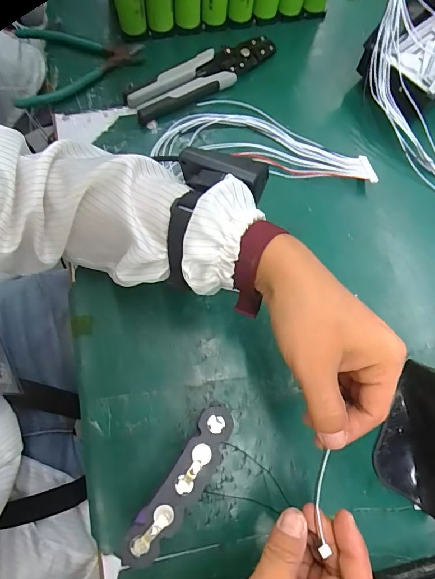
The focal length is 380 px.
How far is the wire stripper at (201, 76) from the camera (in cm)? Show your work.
Edge pixels: (133, 109), (271, 40)
Physical span across the view ≈ 18.6 cm
Span in pixels = √((271 - 133)² + (109 - 40)²) = 154 px
Depth = focal length × physical span / span in pixels = 380 × 18.6 / 154 = 45.9 cm
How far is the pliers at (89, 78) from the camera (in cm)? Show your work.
Edge pixels: (15, 105), (142, 46)
Physical span across the view ≈ 16.4 cm
Span in pixels = √((142 - 15)² + (105 - 46)²) = 140 px
Depth = focal length × physical span / span in pixels = 380 × 16.4 / 140 = 44.5 cm
